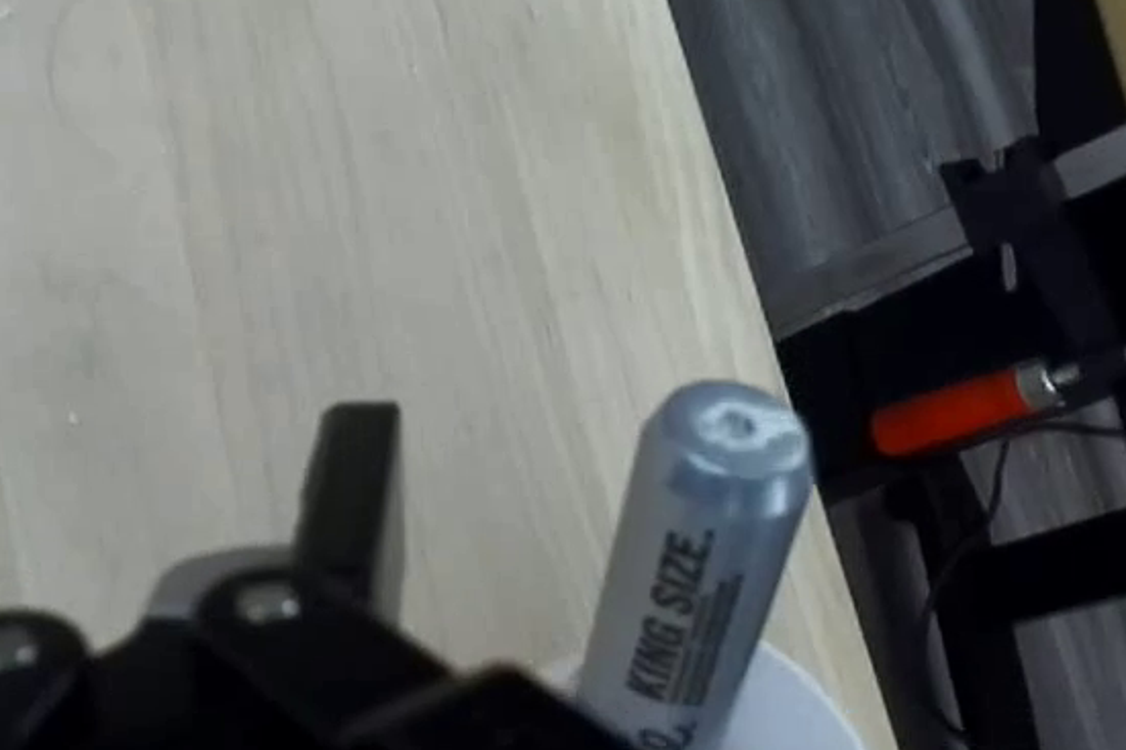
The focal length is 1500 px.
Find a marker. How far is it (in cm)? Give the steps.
Location: (714, 501)
Opposite edges: (613, 543), (771, 601)
Size in pixels = sqrt((771 - 613)^2 + (601 - 543)^2) = 168 px
Physical size ≈ 2.0 cm
Depth = focal length * physical size / size in pixels = 1500 * 2.0 / 168 = 17.9 cm
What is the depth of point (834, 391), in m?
0.691
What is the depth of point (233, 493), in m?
0.277
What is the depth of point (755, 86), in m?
1.863
